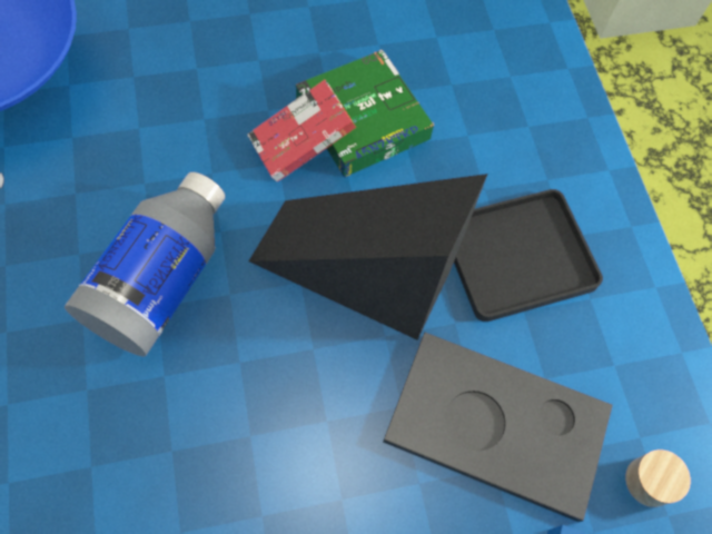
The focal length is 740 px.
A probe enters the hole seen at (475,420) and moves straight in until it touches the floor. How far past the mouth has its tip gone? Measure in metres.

0.004 m.

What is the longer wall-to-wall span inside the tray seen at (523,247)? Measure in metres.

0.091 m.

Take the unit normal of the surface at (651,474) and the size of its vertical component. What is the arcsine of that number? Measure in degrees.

90 degrees.

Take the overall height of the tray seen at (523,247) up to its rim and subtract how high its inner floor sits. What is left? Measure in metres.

0.009 m.

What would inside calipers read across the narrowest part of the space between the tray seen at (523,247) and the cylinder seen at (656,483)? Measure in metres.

0.115 m.

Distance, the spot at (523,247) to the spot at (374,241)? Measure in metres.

0.150 m.

